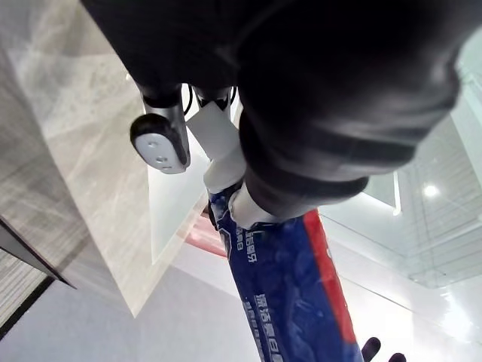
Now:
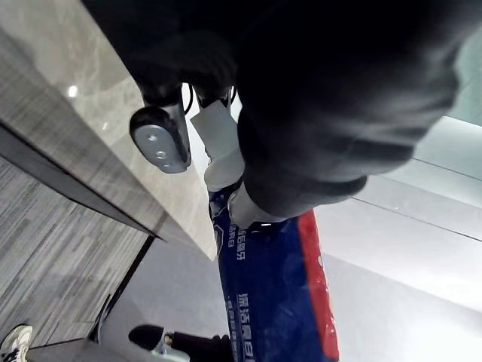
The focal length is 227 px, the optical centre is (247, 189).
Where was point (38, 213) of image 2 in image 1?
out of view
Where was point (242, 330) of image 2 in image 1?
on the gripper
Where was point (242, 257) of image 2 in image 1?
on the gripper
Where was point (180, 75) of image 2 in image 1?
on the gripper
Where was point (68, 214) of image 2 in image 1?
out of view
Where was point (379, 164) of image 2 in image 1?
on the gripper
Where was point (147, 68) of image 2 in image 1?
on the gripper
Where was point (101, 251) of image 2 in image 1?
out of view
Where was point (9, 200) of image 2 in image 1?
out of view
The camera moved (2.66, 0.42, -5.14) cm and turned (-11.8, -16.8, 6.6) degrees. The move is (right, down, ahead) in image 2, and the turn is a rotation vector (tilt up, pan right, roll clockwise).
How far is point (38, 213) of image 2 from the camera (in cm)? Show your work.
Match in image 1: out of view, so can't triangulate
Estimated depth ≈ 89.5 cm
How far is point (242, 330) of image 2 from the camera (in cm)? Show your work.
Match in image 1: it moves with the camera, so can't triangulate
Estimated depth ≈ 8.4 cm
